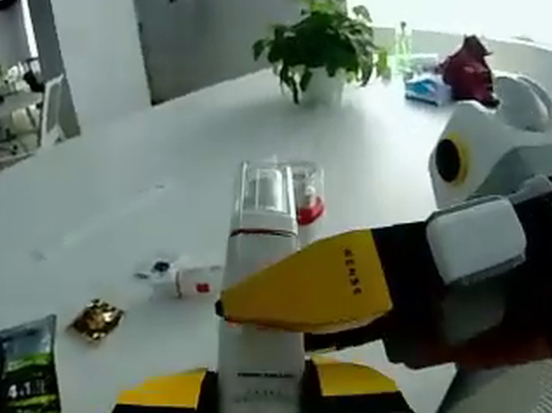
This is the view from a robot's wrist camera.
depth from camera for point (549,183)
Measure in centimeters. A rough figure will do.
12
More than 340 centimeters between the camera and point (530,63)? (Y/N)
N.
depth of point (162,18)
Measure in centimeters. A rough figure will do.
323
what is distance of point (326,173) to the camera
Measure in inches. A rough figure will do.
27
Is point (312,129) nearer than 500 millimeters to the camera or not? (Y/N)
N.
